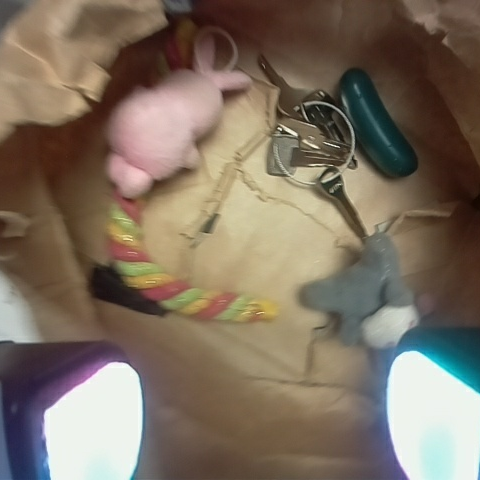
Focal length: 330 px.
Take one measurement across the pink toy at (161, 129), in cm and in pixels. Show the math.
Real span: about 8.9 cm
Endpoints: (109, 177), (228, 70)
Span in pixels = sqrt((228 - 109)^2 + (177 - 70)^2) = 160 px
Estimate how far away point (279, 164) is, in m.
0.209
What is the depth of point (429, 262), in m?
0.217
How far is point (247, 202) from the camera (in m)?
0.212
